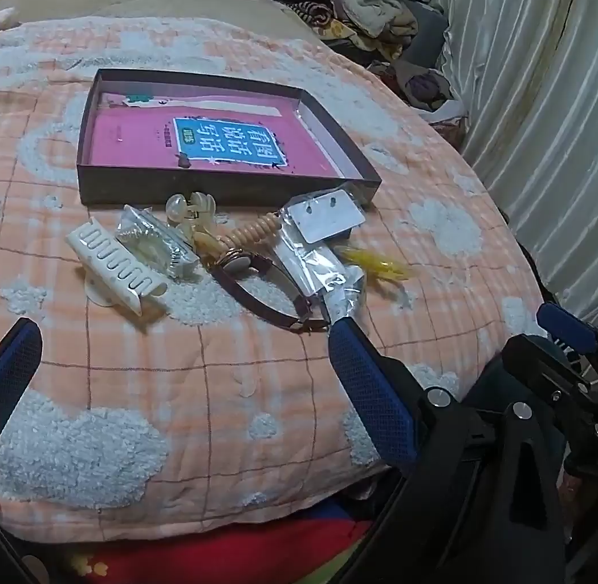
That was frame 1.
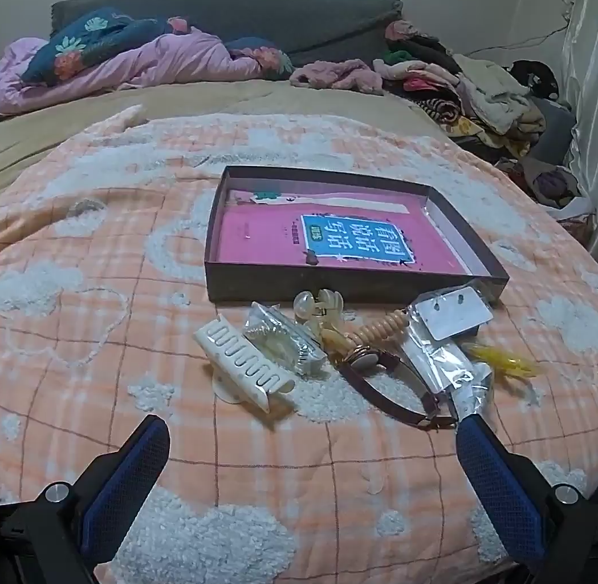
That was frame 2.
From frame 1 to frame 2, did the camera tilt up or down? up
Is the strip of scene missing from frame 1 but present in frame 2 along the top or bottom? top
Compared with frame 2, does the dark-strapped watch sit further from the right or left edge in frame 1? right
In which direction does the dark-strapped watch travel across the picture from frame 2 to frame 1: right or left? left
